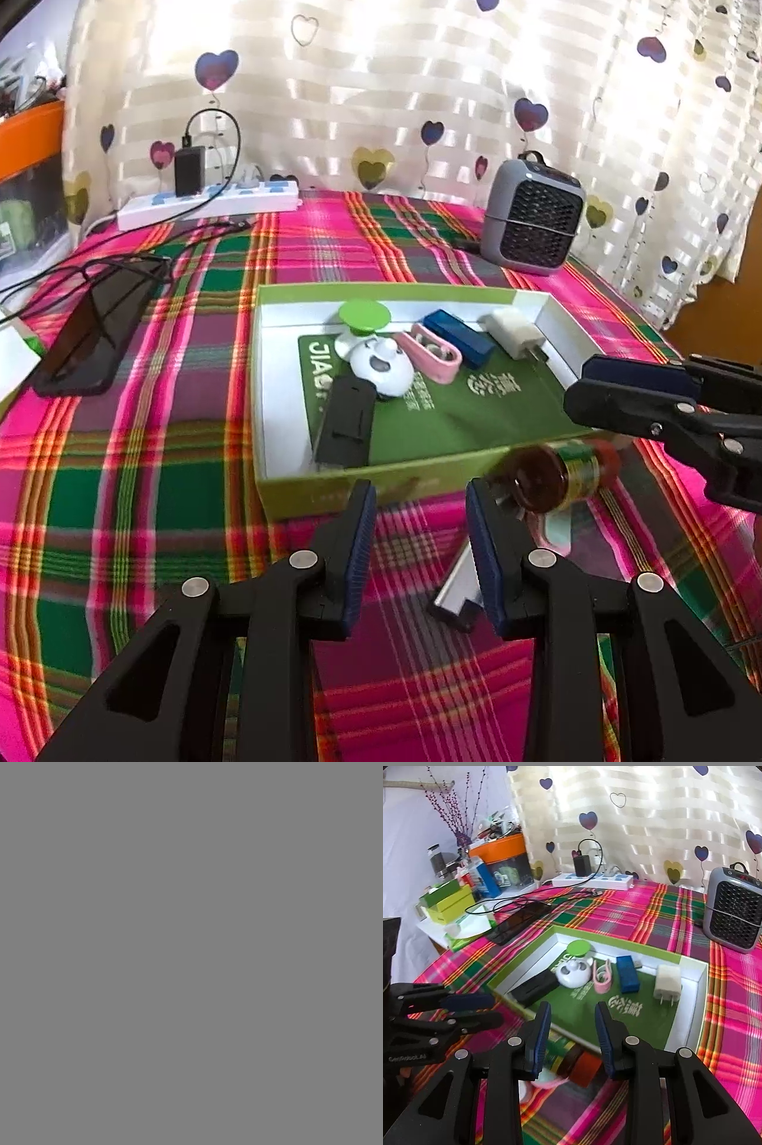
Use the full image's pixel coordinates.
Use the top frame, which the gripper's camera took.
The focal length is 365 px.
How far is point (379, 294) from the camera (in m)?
0.25
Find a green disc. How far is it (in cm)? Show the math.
Pixel: (365, 317)
Edge pixels: (338, 317), (390, 317)
Apparent size = 390 - 338 = 52 px
Real size ≈ 3.2 cm
Distance from the camera = focal length * real size / apparent size = 365 * 3.2 / 52 = 22.5 cm
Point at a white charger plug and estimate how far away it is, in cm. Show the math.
Pixel: (516, 340)
Edge pixels: (492, 310), (533, 352)
Apparent size = sqrt((533 - 492)^2 + (352 - 310)^2) = 59 px
Real size ≈ 4.5 cm
Distance from the camera = focal length * real size / apparent size = 365 * 4.5 / 59 = 27.8 cm
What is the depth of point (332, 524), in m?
0.09
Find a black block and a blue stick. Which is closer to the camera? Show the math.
Black block: at (347, 429), depth ≈ 16.7 cm
Blue stick: at (460, 346), depth ≈ 24.9 cm
Comparison: 16.7 < 24.9
Closer to the camera: black block
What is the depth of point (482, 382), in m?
0.24
